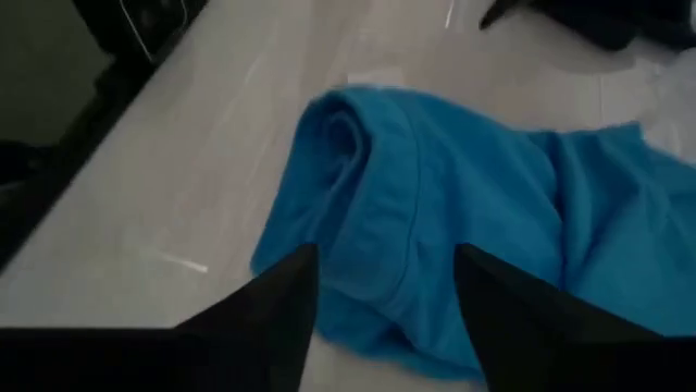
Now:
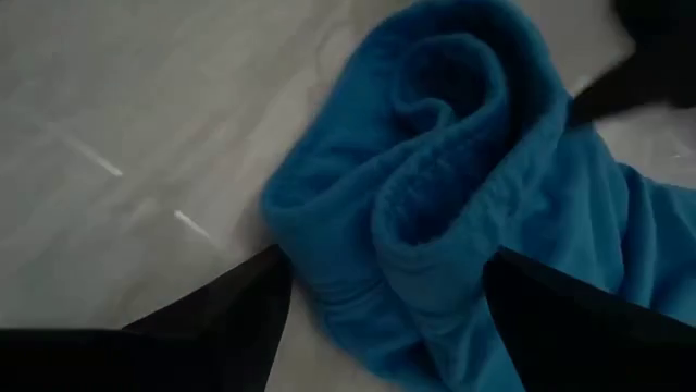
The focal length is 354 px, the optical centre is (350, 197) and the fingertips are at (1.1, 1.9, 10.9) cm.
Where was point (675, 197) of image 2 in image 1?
[607, 143]
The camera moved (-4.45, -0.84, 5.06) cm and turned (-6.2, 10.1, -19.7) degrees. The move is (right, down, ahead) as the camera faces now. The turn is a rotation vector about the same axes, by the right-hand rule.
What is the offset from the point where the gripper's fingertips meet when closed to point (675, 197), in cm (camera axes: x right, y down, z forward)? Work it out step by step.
Same point in image 1: (607, 143)
Lens distortion: small
Corrected for the turn = (607, 143) rotated by (6.2, -10.1, 19.7) degrees = (533, 184)
Parallax in x = 533 - 675 = -142 px
Pixels from centre = 533 - 350 = 183 px
Depth = (focal length * move right - pixels from centre * move ahead) / parallax = (354 * (-4.45) - 183 * 5.06) / (-142) = (-1575.3 - 925.98) / (-142) = -2501.28 / (-142) = 17.6 cm
Right of the camera: about 16.4 cm
Down from the camera: about 0.0 cm
Offset = (right, down, depth) - fingertips = (16.4, 0.0, 17.6) - (1.1, 1.9, 10.9) = (15.3, -1.9, 6.7) cm
Would closing now pinch that exact spot? no
